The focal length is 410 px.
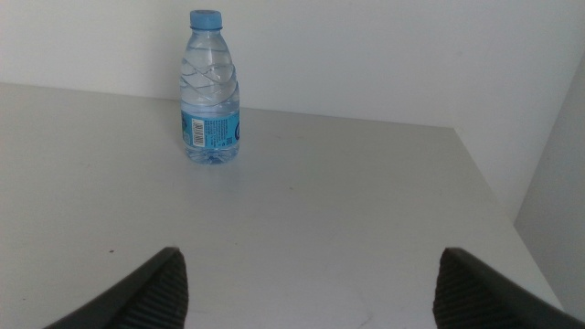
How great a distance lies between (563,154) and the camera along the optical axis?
2.023 feet

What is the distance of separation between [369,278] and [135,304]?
0.29m

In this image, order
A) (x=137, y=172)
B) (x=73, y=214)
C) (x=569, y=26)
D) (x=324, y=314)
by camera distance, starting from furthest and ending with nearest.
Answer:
(x=569, y=26) → (x=137, y=172) → (x=73, y=214) → (x=324, y=314)

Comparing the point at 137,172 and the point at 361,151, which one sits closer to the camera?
the point at 137,172

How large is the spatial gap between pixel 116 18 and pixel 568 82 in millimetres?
662

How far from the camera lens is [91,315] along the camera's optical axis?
7.9cm

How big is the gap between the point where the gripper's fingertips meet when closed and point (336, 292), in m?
0.22

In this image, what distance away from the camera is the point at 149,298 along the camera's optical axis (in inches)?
3.60

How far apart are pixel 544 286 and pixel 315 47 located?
0.41 m

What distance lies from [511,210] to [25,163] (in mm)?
739

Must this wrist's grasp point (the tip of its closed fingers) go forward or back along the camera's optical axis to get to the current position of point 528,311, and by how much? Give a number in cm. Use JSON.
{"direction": "back", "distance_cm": 3.7}

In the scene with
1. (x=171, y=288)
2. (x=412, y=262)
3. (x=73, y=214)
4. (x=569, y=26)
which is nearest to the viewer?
(x=171, y=288)

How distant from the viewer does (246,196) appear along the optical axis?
44.3cm

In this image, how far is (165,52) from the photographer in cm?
62.2

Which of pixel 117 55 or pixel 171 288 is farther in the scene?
pixel 117 55

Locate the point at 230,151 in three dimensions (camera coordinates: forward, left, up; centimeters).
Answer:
(49.6, 6.7, 1.8)

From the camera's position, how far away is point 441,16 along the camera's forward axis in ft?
1.86

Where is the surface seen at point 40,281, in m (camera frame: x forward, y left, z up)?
(0.315, 0.187, -0.088)

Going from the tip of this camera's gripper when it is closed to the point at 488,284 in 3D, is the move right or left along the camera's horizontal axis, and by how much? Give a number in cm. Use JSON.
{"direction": "right", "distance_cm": 3.8}

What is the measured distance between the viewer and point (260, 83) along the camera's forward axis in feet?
2.08

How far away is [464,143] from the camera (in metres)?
0.67

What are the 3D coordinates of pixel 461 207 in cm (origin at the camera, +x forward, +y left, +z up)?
(45.4, -19.1, -4.5)

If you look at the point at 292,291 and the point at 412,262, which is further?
the point at 412,262

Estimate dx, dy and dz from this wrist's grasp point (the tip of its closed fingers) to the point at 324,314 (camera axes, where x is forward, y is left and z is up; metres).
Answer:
(0.189, -0.021, -0.078)

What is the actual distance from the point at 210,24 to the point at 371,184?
252mm

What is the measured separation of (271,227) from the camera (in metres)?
0.40

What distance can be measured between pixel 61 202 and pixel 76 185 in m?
0.03
